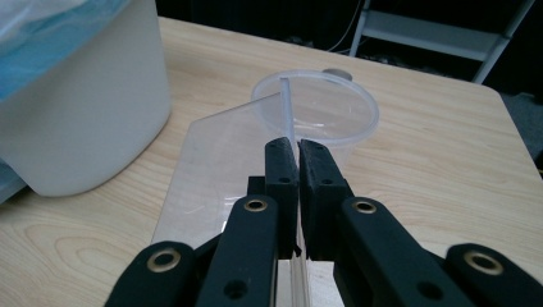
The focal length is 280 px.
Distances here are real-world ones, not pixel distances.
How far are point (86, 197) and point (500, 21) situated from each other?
1958 millimetres

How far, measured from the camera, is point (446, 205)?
0.264 meters

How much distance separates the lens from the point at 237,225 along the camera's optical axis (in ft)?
0.215

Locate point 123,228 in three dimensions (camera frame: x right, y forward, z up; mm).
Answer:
(-119, 224, -60)

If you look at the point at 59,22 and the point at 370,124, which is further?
the point at 370,124

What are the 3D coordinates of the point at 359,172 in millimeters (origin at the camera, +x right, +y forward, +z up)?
(92, 288, -18)

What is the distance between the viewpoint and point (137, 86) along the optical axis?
0.249 m

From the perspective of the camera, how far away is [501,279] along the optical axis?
5.2 centimetres

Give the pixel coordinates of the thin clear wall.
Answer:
(288, 115)

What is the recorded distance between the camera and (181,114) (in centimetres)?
34.1

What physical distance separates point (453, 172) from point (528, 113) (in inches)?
74.26

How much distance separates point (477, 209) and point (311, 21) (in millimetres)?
1987

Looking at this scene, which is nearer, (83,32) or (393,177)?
(83,32)

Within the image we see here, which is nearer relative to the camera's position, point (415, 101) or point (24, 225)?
point (24, 225)

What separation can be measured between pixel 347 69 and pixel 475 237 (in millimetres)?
312

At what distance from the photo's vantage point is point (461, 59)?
5.567 ft

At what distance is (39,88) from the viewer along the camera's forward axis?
0.168 meters

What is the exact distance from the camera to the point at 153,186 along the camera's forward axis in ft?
0.847
